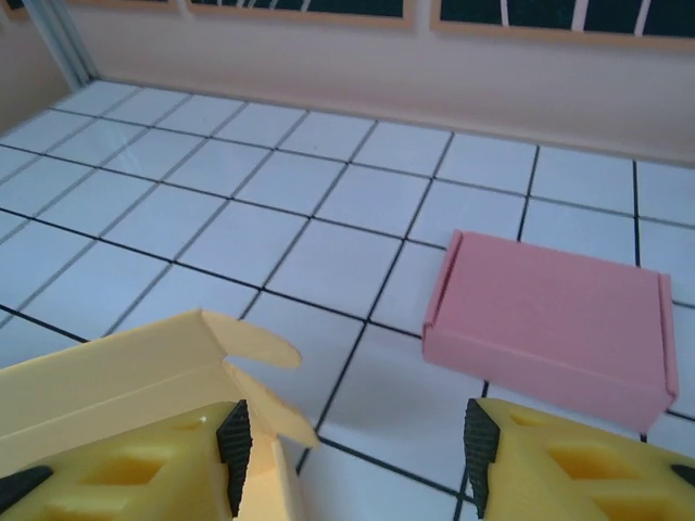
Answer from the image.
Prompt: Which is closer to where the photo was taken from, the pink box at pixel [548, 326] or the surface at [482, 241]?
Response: the pink box at pixel [548, 326]

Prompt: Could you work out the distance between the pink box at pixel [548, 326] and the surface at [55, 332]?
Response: ~39.2 cm

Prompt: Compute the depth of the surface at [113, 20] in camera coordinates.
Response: ~66.2 cm

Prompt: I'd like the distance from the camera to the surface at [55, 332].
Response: ~36.3 cm

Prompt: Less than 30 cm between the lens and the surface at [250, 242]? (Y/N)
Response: N

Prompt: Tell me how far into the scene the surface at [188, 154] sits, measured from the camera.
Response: ~53.7 cm

